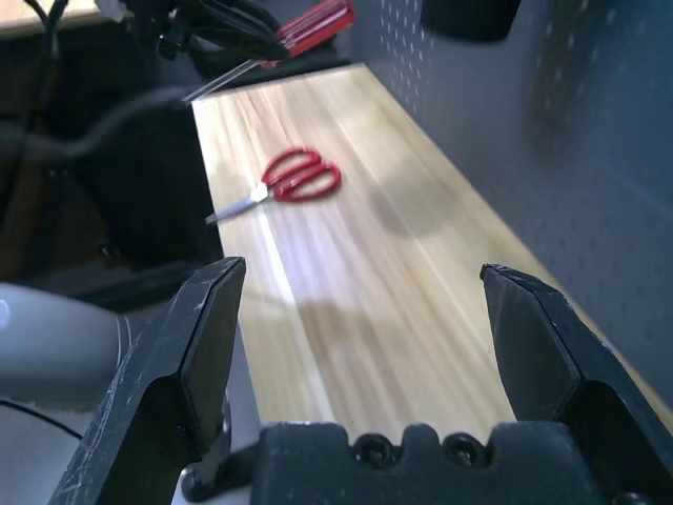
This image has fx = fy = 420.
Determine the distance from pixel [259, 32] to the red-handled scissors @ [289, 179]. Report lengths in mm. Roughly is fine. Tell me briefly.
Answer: Just about 217 millimeters.
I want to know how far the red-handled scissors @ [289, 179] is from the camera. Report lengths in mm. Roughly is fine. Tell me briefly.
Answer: The red-handled scissors @ [289, 179] sits about 510 millimeters away.
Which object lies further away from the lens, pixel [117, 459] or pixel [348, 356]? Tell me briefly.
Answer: Looks like pixel [348, 356].
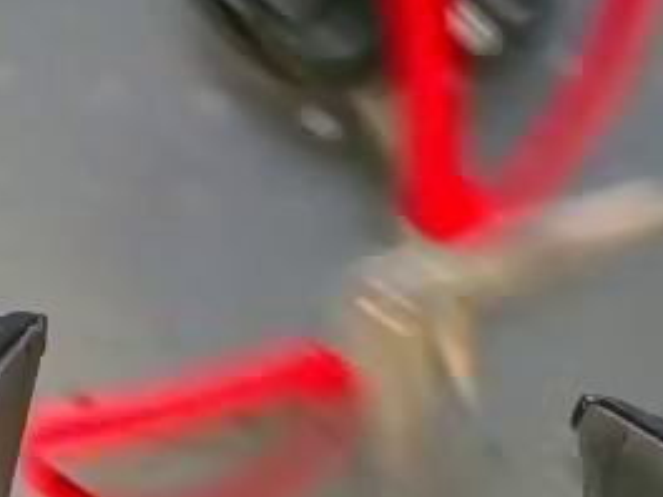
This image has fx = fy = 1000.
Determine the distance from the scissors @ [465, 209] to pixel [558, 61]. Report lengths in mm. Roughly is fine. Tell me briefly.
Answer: Just about 37 millimeters.
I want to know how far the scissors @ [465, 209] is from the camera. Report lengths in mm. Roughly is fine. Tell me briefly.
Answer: The scissors @ [465, 209] sits about 203 millimeters away.
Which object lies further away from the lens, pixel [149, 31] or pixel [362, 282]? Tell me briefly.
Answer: Looks like pixel [362, 282].
